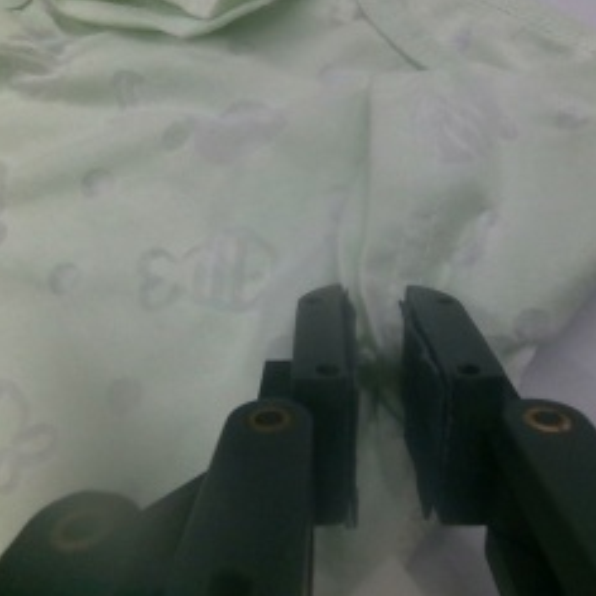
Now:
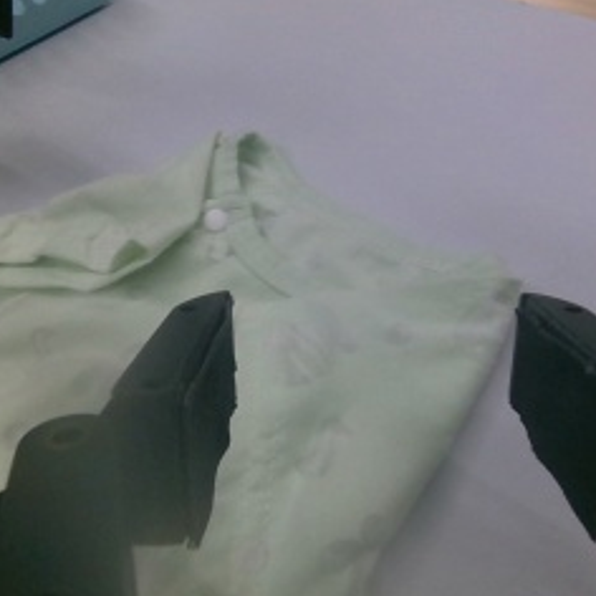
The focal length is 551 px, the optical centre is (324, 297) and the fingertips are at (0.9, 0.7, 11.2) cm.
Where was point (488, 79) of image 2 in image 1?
out of view
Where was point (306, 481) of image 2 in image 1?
[458, 271]
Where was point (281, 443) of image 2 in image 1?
[439, 225]
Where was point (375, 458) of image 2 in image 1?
[540, 252]
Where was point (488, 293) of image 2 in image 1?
out of view
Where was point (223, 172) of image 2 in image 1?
out of view
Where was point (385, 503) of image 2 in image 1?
[547, 297]
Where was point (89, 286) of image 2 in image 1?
[185, 32]
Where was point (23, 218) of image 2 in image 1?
out of view
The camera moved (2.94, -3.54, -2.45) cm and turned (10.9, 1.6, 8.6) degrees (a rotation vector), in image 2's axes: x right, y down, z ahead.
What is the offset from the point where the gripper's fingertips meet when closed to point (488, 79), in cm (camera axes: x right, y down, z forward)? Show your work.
Match in image 1: out of view, so can't triangulate
Estimated depth ≈ 24.6 cm
Right of the camera = (x − centre x) × depth / focal length = (488 − 324) × 24.6 / 551 = 7.3 cm
Down from the camera = (y − centre y) × depth / focal length = (79 − 297) × 24.6 / 551 = -9.7 cm
Offset = (right, down, depth) − fingertips = (7.3, -9.7, 24.6) − (0.9, 0.7, 11.2) = (6.4, -10.4, 13.4) cm
Between the fingers? no
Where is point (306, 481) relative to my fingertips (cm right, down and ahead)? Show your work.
Match in image 1: (458, 271)
Lens distortion: small
Without the rotation = (458, 271) rotated by (-10.9, -1.6, -8.6) degrees = (445, 357)
Parallax in x = 445 − 306 = 139 px
Pixels from centre = 445 − 324 = 121 px
Depth = (focal length × move right − pixels from centre × move ahead) / parallax = (551 × 2.94 − 121 × (-2.45)) / 139 = (1619.94 − (-296.45)) / 139 = 1916.39 / 139 = 13.8 cm
Right of the camera = (x − centre x) × depth / focal length = (306 − 324) × 13.8 / 551 = -0.5 cm
Down from the camera = (y − centre y) × depth / focal length = (481 − 297) × 13.8 / 551 = 4.6 cm
Offset = (right, down, depth) − fingertips = (-0.5, 4.6, 13.8) − (0.9, 0.7, 11.2) = (-1.4, 3.9, 2.6) cm
Between the fingers? no
